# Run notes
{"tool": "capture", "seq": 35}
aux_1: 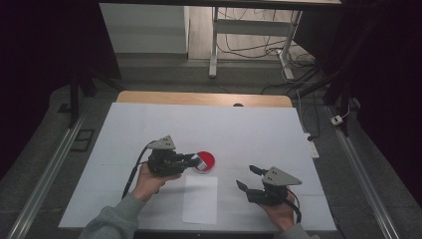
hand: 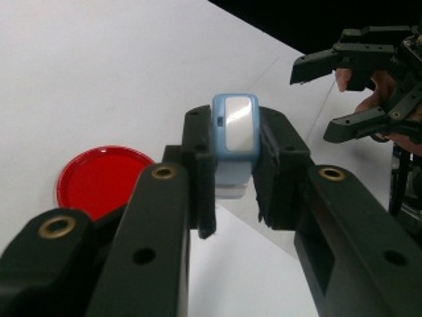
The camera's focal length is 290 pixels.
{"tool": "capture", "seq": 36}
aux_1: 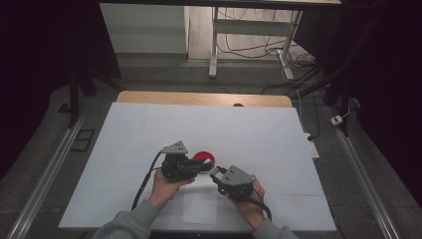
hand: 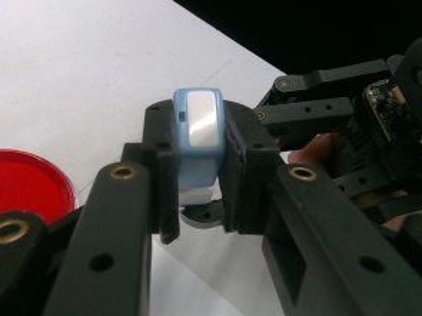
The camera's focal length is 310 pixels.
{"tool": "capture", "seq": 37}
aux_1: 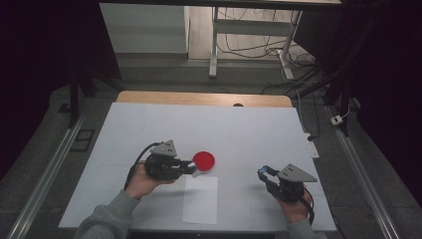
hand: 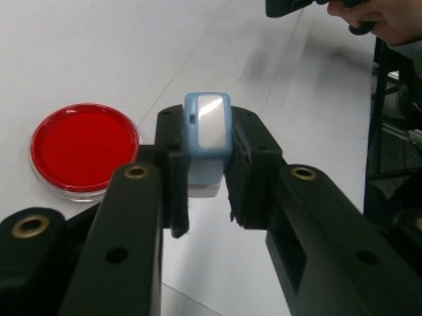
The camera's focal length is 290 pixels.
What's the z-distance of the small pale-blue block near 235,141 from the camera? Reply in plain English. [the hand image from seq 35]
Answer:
Maybe 4.0 inches.
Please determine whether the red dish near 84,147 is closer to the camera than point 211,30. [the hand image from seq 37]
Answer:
Yes
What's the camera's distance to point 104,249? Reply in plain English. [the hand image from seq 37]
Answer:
Maybe 2.1 inches.
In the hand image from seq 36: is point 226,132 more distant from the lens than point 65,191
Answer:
No
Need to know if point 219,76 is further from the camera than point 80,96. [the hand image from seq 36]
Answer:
Yes
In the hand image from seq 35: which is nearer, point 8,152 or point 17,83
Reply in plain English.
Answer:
Pretty sure it's point 8,152.
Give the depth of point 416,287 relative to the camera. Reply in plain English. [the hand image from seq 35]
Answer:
1.8 inches, roughly.
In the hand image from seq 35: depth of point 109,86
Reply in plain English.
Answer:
Estimated at 11.5 inches.
